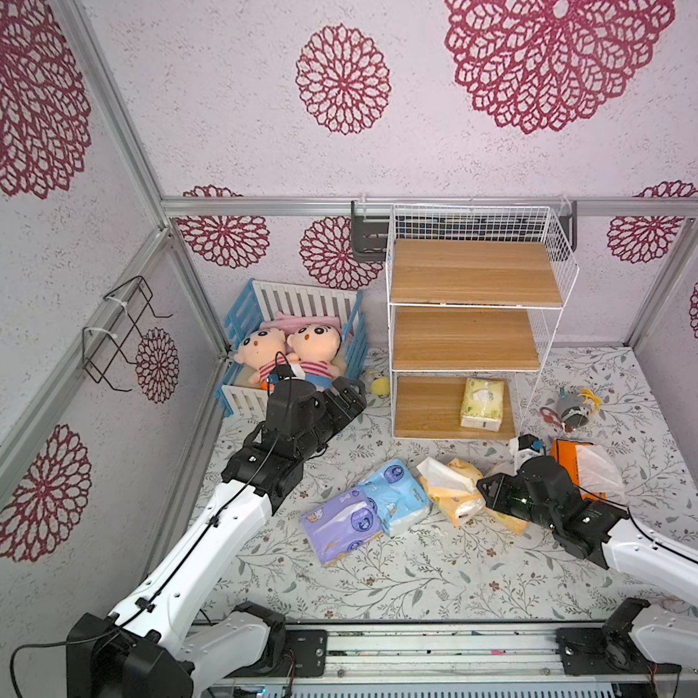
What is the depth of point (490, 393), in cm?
104.1
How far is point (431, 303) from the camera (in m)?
0.740
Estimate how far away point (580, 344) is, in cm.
125.4
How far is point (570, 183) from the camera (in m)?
0.930
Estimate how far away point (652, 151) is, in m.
0.887
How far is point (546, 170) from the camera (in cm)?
91.5
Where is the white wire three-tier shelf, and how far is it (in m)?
(476, 294), 0.740 m
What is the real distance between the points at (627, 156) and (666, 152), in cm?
7.7
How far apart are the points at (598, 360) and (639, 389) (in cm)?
13.1
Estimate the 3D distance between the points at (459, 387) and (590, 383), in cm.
36.1
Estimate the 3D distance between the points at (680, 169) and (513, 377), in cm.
58.0
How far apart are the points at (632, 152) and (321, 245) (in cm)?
70.1
